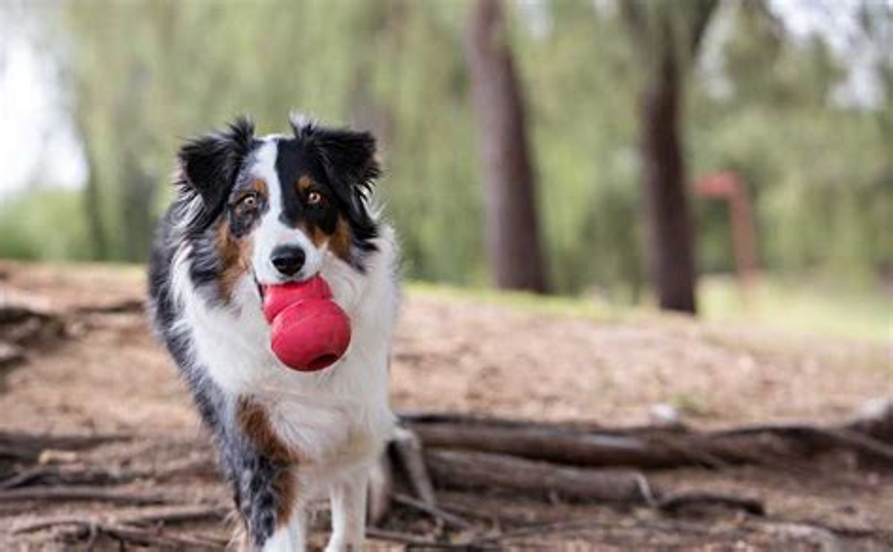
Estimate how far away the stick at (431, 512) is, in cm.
481.2
